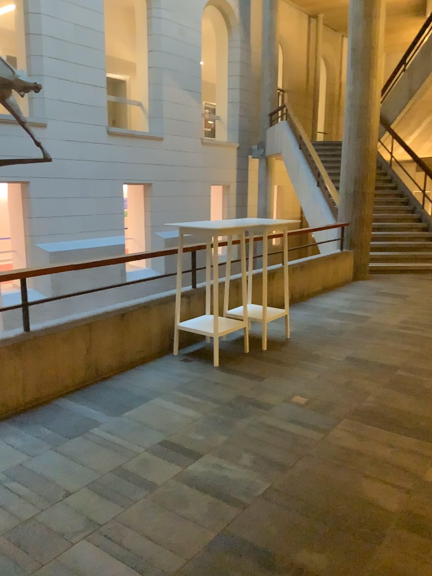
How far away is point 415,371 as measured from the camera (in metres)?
4.13

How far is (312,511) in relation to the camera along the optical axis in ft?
7.84

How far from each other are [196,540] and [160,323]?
252 cm

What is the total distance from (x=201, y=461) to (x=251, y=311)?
7.32ft

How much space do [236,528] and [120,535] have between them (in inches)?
20.2

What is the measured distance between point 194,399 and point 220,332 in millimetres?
992

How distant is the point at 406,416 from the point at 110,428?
1.92m

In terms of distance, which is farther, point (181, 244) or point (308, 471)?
point (181, 244)

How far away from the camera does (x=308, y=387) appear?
12.6ft

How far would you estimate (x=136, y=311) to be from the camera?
170 inches

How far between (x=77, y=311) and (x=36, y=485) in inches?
63.8

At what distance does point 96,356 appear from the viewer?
397 cm

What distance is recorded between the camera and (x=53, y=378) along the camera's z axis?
3657 mm

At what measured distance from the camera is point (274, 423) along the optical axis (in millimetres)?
3267

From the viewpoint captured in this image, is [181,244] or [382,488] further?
[181,244]

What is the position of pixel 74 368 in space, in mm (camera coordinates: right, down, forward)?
(-1059, 604, 3810)

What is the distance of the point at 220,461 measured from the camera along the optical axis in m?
2.81

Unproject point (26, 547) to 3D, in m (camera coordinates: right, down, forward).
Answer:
(-0.79, 1.09, 2.15)

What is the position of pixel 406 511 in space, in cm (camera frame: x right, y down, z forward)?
(89, 105, 238)

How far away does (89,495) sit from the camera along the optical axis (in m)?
2.51
